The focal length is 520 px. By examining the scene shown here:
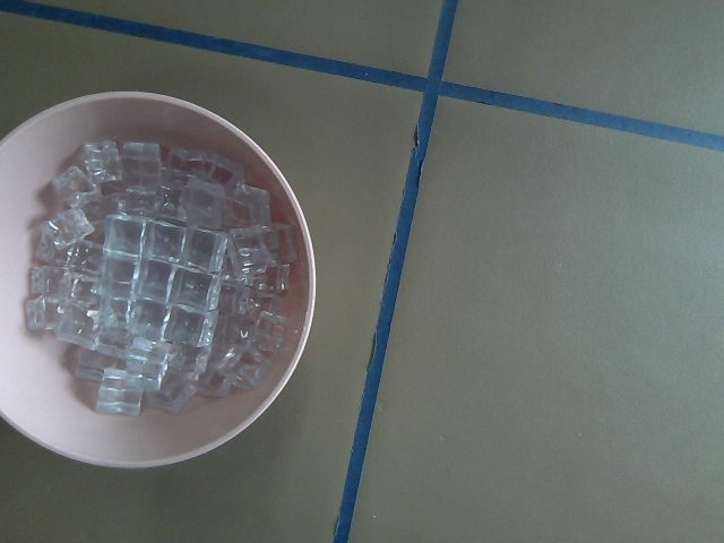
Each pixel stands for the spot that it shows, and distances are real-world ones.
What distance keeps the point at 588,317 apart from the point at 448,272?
0.105 meters

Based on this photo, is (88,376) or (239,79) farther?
(239,79)

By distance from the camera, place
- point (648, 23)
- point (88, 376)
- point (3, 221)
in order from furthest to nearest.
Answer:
point (648, 23) → point (88, 376) → point (3, 221)

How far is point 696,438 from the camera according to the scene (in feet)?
1.223

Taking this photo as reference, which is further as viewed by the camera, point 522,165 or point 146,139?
point 522,165

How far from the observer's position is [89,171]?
1.059ft

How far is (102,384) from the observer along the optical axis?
326 mm

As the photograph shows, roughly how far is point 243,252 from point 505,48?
0.231 meters

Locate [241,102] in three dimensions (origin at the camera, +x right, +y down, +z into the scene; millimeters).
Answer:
(-86, -119, 371)

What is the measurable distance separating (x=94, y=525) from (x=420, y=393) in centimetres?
25.5

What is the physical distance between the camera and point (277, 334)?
0.321 meters

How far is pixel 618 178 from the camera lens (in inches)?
14.52

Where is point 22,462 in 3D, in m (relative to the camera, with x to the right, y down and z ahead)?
(-0.248, 0.140, 0.378)

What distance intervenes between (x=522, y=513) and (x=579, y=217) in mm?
215

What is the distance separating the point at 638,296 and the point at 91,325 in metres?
0.368

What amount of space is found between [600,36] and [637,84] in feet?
0.139

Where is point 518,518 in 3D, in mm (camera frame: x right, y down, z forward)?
(111, 179, 375)

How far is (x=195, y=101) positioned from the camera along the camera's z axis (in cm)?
37.1

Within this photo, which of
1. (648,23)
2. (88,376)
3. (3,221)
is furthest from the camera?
(648,23)

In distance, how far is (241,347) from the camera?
1.075 ft

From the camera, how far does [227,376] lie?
1.081ft

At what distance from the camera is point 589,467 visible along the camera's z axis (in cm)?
37.4
